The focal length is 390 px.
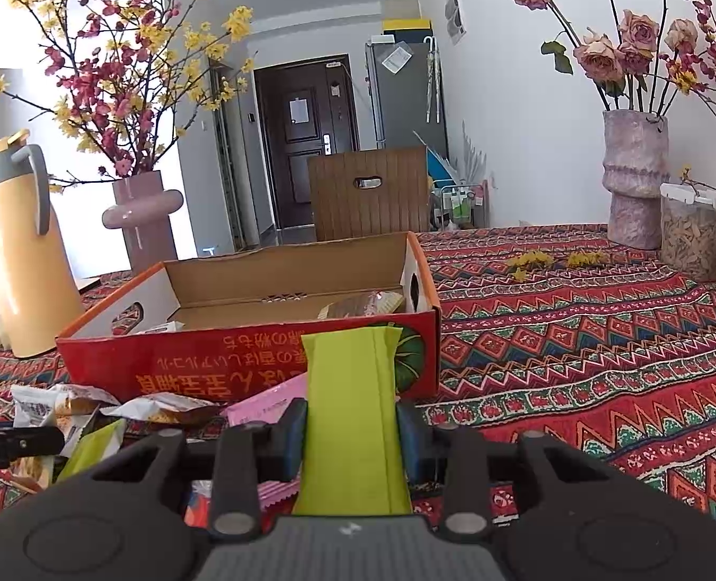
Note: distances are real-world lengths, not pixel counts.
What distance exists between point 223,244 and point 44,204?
3.06 meters

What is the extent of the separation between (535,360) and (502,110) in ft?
5.32

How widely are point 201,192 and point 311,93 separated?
2.25m

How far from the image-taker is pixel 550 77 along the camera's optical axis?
1.03 m

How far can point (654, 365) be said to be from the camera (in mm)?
255

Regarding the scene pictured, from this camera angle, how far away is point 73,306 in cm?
45.6

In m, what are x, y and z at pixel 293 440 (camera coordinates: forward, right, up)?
(0.098, -0.017, -0.039)

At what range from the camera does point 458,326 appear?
1.206 ft

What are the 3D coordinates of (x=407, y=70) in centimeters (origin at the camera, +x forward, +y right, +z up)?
(274.0, 38.9, 173.7)

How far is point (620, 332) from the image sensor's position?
1.036 feet

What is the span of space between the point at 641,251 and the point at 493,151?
1.44 m

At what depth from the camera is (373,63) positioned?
2.74m

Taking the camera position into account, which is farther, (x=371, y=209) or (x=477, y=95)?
(x=477, y=95)

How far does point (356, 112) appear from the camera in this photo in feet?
14.49

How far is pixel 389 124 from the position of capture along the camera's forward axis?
2.93 metres

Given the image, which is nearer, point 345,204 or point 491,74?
point 345,204

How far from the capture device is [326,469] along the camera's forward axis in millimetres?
101

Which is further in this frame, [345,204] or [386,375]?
[345,204]

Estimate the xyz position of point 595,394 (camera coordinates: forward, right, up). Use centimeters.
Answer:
(23.9, 17.2, -7.2)

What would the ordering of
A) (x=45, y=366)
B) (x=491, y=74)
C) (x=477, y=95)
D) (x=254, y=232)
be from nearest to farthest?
(x=45, y=366), (x=491, y=74), (x=477, y=95), (x=254, y=232)

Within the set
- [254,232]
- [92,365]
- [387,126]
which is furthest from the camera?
[254,232]

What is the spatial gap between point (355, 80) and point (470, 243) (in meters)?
4.21

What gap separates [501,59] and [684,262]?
140.0 centimetres
